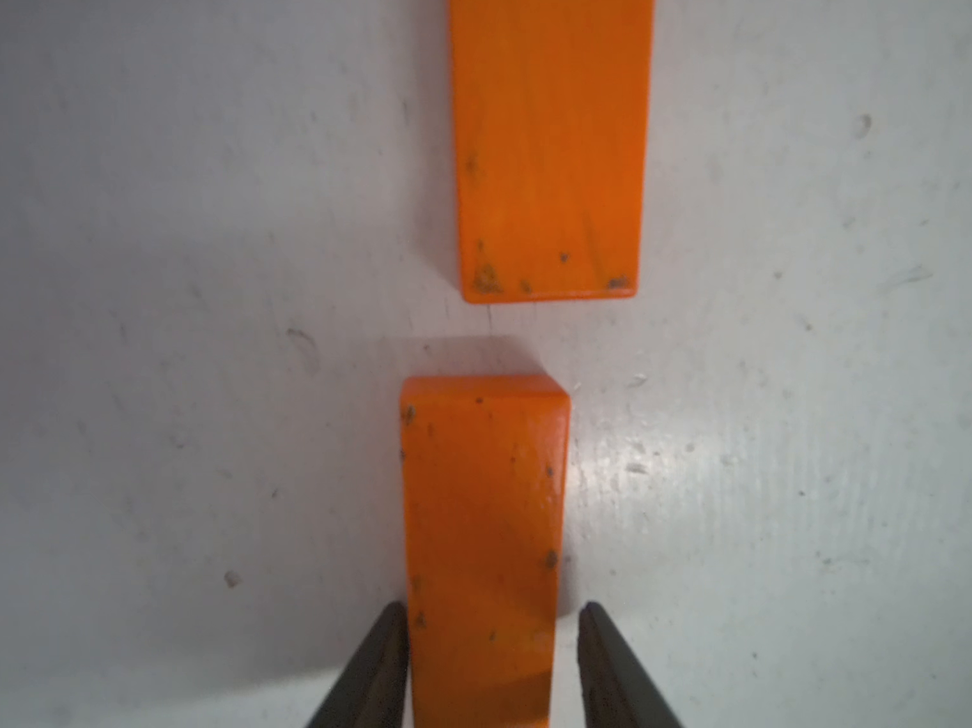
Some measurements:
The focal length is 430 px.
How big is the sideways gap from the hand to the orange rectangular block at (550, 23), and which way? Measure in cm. 1.1 centimetres to the right.
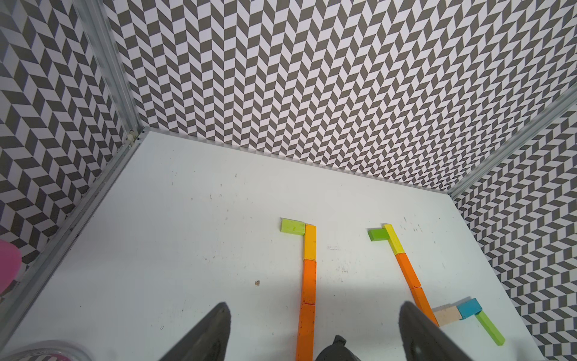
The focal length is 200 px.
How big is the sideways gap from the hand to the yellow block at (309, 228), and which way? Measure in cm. 1.6 centimetres to the right.
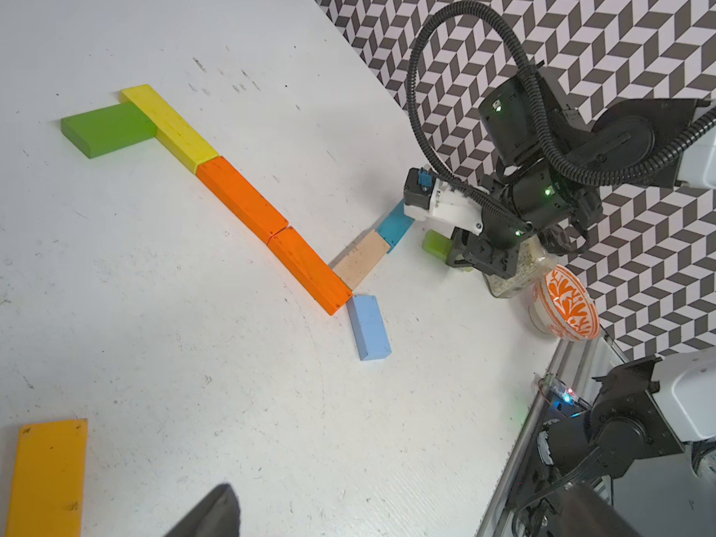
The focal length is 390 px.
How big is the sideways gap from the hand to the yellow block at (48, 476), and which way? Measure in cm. 17.9 centimetres to the left.
